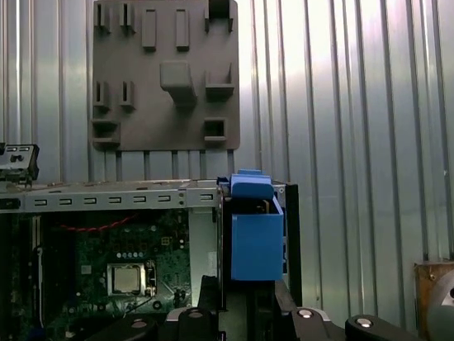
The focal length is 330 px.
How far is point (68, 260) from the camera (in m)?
0.420
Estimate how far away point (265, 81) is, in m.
0.475
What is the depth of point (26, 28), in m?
0.466
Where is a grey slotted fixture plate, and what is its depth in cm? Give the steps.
Location: (139, 99)
Endpoints: (163, 0), (165, 149)
Size in pixels = √((165 - 163)² + (149 - 0)²) = 149 px
Real size ≈ 21.3 cm
Distance = focal length · real size / size in pixels = 330 · 21.3 / 149 = 47.2 cm
